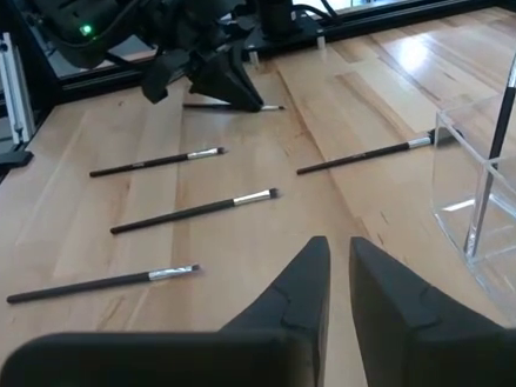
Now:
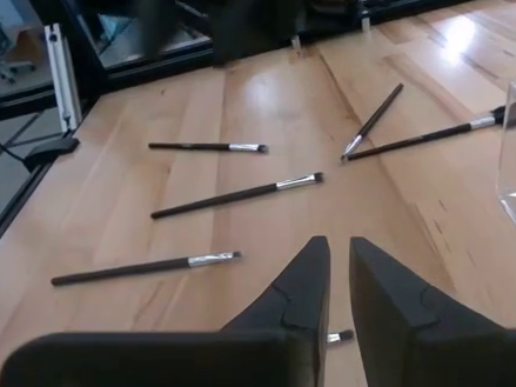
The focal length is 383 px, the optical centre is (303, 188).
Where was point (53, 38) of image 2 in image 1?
[3, 47]
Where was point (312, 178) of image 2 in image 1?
[267, 193]
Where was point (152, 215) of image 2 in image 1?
[111, 231]
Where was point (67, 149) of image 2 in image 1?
[20, 163]
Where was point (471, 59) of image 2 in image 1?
[416, 80]
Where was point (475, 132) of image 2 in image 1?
[414, 150]
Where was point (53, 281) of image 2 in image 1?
[9, 299]
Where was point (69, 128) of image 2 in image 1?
[22, 141]
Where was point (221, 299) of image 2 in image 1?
[180, 311]
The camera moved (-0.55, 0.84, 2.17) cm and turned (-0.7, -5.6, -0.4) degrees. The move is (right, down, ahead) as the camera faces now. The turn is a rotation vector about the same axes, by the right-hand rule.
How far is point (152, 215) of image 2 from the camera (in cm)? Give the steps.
Match in image 1: (111, 231)
Lens distortion: small
With the camera's turn undone = (111, 231) rotated by (0.7, 5.6, 0.4) degrees = (156, 223)
Parallax in y = 223 - 215 = 8 px, too small to triangulate
Depth ≈ 30.6 cm
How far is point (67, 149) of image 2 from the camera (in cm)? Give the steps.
Match in image 1: (20, 163)
Lens distortion: small
With the camera's turn undone = (20, 163) rotated by (0.7, 5.6, 0.4) degrees = (74, 158)
Parallax in y = 158 - 149 = 9 px, too small to triangulate
Depth ≈ 43.6 cm
